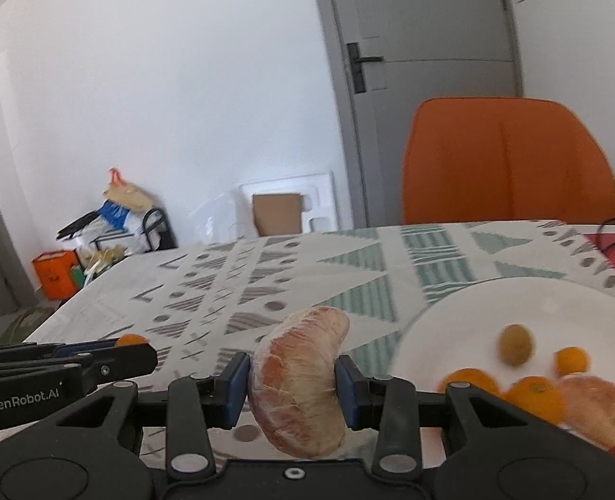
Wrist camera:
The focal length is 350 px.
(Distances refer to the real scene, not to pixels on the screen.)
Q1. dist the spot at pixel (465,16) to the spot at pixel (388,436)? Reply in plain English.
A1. ~1.72 m

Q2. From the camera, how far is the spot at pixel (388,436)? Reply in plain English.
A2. Its depth is about 0.06 m.

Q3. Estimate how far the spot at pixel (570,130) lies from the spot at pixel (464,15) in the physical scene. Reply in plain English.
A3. Somewhere around 1.05 m.

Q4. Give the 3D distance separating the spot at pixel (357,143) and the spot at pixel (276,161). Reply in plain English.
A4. The distance is about 0.39 m.

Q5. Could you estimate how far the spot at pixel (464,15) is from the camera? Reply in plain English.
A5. Estimated at 1.21 m.

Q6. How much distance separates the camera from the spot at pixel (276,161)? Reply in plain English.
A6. The depth is 1.66 m.

